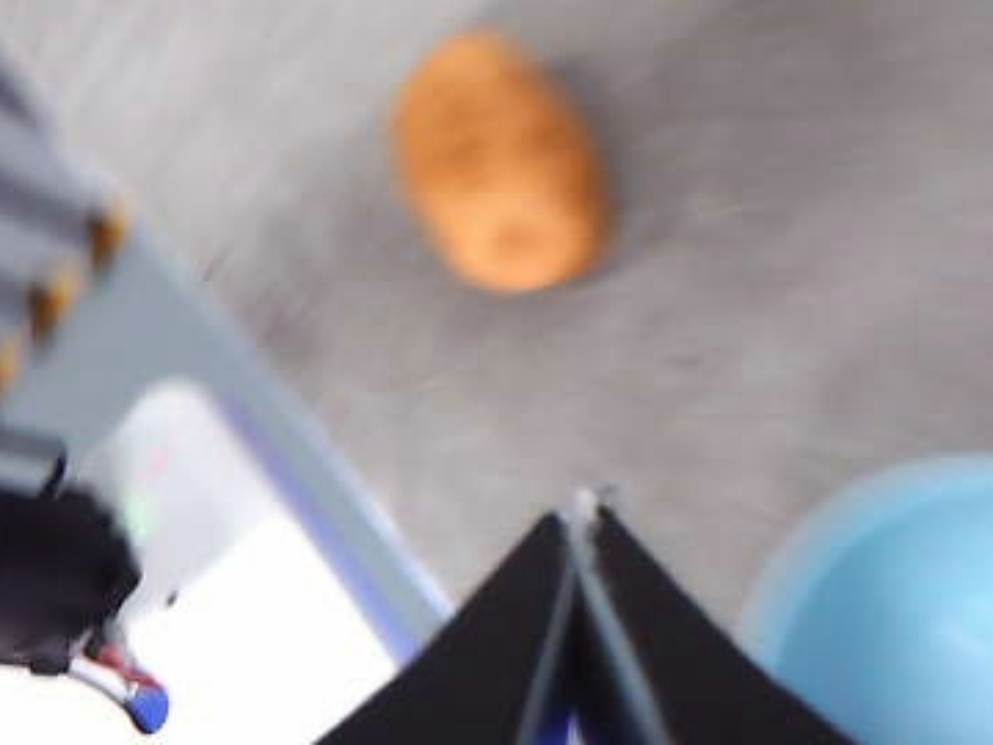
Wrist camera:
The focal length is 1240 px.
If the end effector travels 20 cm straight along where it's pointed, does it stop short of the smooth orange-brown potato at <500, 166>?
yes
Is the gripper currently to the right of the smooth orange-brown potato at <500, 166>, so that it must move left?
yes
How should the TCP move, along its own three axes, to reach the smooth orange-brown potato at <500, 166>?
left 2.6 cm, then down 2.8 cm, then forward 25.9 cm
